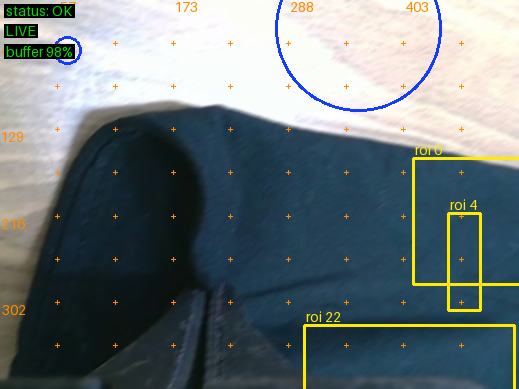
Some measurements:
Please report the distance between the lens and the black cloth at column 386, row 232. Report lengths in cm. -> I'd say 19.4 cm.
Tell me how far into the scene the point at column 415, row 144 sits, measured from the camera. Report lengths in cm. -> Depth: 19.8 cm.
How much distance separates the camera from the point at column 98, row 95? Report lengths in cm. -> Maybe 12.4 cm.
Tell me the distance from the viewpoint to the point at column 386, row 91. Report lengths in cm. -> It's 18.3 cm away.
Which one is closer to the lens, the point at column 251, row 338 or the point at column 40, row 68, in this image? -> The point at column 251, row 338 is nearer.
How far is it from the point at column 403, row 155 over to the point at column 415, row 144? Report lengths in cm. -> Roughly 0.9 cm.
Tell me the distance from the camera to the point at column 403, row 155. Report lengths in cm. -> The depth is 19.2 cm.
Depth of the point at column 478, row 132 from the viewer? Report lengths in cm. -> The depth is 22.0 cm.
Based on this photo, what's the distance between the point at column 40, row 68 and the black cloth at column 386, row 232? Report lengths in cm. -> That's roughly 13.7 cm.
